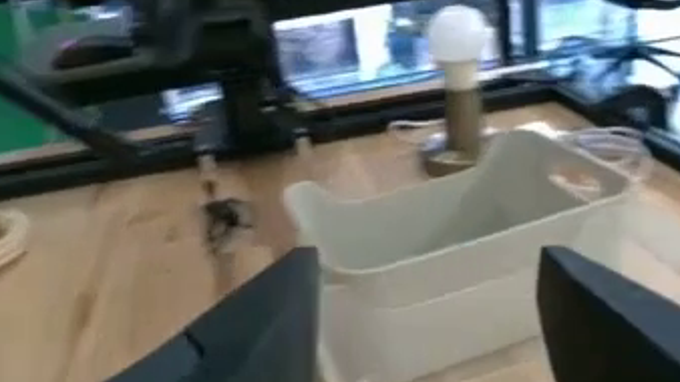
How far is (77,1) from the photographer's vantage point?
0.524 m

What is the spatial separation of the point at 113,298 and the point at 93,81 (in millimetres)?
606

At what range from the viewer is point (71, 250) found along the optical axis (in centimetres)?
59.4

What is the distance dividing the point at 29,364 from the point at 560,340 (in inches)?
16.94

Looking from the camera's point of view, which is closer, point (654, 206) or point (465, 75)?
point (654, 206)

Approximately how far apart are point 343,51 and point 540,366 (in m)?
3.020

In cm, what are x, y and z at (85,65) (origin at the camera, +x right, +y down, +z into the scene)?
(-39.6, -19.8, 103.5)

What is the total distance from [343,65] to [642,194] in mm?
2844

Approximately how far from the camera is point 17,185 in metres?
0.731

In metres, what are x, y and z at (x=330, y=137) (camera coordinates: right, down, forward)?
(-0.009, -0.063, 0.764)

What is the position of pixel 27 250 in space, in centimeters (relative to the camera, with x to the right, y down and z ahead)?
(-28.1, 5.3, 60.6)

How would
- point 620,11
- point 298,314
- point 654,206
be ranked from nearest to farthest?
point 298,314
point 654,206
point 620,11

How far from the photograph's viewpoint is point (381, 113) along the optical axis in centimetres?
78.8

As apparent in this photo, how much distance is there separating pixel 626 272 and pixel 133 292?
0.361 m

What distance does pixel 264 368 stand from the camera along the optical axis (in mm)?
73

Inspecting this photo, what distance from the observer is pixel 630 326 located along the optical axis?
7.4 centimetres

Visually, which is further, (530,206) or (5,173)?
(5,173)

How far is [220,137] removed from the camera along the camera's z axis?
76.3cm

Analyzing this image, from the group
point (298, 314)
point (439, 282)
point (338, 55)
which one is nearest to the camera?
point (298, 314)

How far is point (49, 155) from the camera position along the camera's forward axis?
796 millimetres

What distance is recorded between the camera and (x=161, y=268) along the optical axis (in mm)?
538

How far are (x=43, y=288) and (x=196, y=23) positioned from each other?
243 millimetres

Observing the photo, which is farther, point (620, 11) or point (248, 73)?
point (620, 11)
